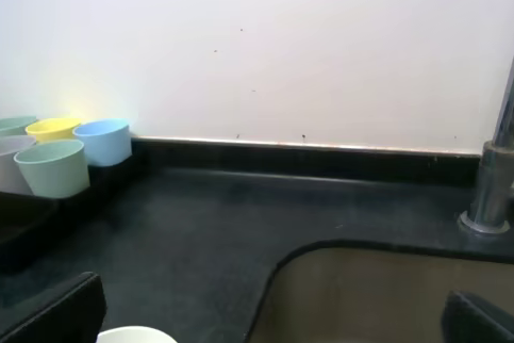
For a person standing opposite the camera and facing it, which side of the faucet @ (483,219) is the mint cup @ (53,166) on from their point of view, left or right?
Right.
Which way would a fan aimed from the faucet at the mint cup push the air, right or left as seen by the camera?
Left.
Which of the faucet or the mint cup survives longer if the picture is cropped upward from its bottom?
The mint cup.
